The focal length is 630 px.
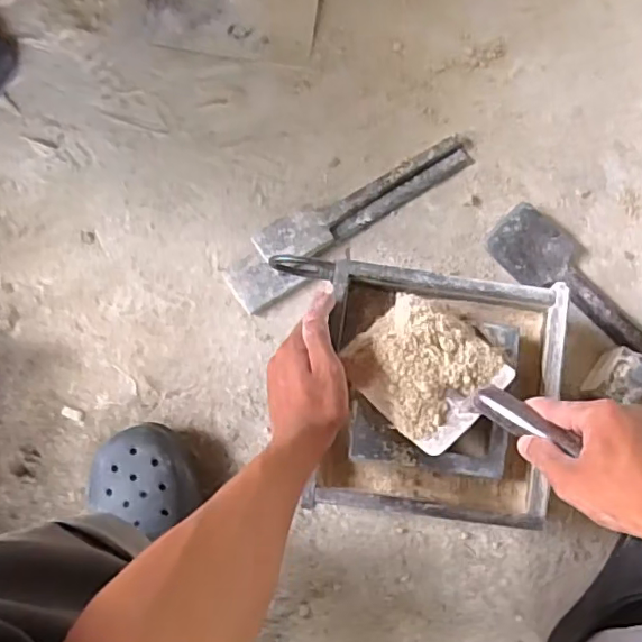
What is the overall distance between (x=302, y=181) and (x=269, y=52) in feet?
0.59

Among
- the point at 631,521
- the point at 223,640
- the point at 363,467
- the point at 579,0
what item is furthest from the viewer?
the point at 579,0

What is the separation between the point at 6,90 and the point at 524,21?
2.172ft

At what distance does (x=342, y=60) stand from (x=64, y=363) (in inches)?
19.82

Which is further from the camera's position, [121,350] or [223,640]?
[121,350]

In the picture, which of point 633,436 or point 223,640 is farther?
point 633,436

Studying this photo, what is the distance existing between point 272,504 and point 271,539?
2.5cm

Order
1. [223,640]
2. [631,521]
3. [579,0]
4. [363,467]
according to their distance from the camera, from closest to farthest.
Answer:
[223,640], [631,521], [363,467], [579,0]

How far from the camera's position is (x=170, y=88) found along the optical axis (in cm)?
85.0

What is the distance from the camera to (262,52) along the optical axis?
851 millimetres

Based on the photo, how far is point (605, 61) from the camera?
80.4 centimetres

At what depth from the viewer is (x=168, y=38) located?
0.86m

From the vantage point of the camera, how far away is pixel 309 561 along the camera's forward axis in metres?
0.68

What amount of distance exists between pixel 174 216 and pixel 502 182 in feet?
1.31

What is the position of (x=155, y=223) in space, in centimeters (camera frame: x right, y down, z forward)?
(-19.4, -11.3, 79.6)

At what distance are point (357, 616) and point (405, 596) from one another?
0.185 ft

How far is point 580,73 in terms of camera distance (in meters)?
0.81

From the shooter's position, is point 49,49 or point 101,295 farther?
point 49,49

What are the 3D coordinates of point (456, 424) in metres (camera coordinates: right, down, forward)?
(0.119, 0.091, 0.536)

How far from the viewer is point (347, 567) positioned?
671 mm

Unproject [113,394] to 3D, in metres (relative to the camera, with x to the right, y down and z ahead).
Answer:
(-0.232, 0.086, 0.738)

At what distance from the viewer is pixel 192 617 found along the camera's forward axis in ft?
0.98

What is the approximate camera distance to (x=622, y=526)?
35.3 centimetres
